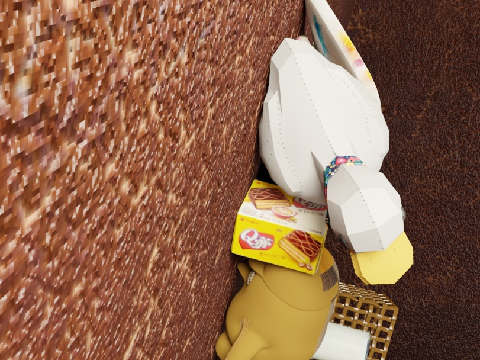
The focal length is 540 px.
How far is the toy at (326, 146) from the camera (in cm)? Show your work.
Edges: (267, 90), (412, 256)
Actual size: about 23.4 cm
Size in the image = sqrt((412 - 267)^2 + (256 - 90)^2) = 220 px
Depth = focal length * actual size / size in the image = 540 * 23.4 / 220 = 57.4 cm
